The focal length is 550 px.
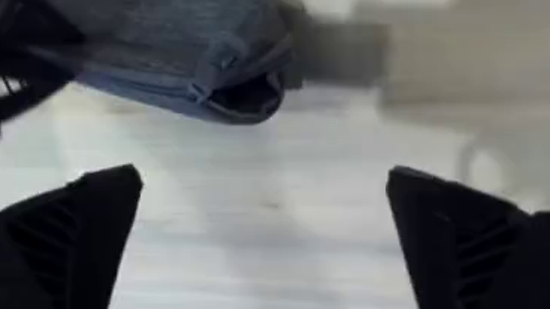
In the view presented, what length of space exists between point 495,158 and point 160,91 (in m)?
0.205

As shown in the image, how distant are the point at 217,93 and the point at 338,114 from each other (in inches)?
3.92

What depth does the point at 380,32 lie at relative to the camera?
1.071 ft

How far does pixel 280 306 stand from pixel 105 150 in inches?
7.36

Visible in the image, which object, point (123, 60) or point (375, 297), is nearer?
point (123, 60)

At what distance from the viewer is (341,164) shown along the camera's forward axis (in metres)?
0.371

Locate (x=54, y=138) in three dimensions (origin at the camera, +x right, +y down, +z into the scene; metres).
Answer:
(-0.179, -0.013, 0.439)

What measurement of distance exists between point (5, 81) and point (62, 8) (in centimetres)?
5.2

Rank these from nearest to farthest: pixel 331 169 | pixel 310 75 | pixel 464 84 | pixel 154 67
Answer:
1. pixel 154 67
2. pixel 464 84
3. pixel 310 75
4. pixel 331 169

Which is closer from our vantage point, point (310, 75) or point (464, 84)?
point (464, 84)

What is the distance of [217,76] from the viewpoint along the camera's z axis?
10.78 inches

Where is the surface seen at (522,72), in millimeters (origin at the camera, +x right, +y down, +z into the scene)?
(140, -47, 313)

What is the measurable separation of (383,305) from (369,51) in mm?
192

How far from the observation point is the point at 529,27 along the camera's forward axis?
0.990 ft

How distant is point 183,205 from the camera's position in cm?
42.8

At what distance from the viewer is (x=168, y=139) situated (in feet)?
1.332

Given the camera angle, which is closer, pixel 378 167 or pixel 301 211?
pixel 378 167

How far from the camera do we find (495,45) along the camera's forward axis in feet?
1.020

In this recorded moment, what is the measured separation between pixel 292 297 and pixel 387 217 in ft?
0.362

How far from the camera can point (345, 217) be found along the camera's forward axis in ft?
1.270

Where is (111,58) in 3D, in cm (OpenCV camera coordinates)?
(-8.7, -5.1, 28.8)

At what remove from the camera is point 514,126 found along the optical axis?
32.6cm

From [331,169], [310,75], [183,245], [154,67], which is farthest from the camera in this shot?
[183,245]
